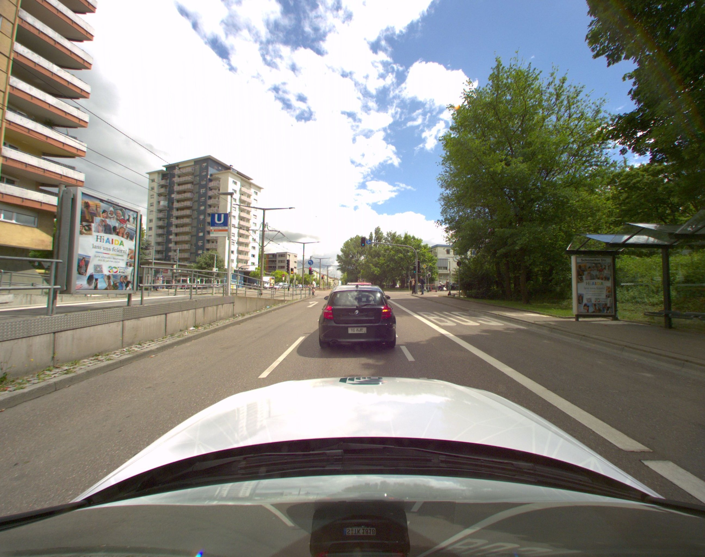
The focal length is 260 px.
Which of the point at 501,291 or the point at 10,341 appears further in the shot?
the point at 501,291

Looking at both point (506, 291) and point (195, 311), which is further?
point (506, 291)

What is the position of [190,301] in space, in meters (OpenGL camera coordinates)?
(-4.89, -0.70, -7.72)

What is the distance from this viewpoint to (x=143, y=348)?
5521 mm

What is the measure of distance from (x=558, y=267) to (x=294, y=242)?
46.5 m

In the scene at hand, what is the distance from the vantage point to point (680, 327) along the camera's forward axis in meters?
8.08

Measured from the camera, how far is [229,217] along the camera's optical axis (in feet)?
33.5

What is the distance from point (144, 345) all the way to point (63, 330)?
1.53 metres

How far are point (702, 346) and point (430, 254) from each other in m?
54.6

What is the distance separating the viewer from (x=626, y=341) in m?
5.68

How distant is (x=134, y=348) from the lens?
542 cm

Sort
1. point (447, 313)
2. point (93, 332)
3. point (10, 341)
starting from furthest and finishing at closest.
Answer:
point (447, 313) > point (93, 332) > point (10, 341)

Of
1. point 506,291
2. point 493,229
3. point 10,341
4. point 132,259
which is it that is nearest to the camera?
point 10,341

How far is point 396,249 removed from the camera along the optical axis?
5728 cm

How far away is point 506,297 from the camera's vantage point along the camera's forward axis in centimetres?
1915

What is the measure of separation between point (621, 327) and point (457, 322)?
14.5 ft

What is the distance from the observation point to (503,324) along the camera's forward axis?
8.81 m

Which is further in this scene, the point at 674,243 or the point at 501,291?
the point at 501,291

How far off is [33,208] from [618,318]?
37822 mm

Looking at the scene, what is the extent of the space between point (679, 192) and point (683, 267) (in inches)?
259

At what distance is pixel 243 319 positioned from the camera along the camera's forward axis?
988 cm

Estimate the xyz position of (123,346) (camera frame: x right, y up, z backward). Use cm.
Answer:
(-485, -143, -548)

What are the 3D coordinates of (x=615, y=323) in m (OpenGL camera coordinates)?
(7.99, -1.42, -8.16)
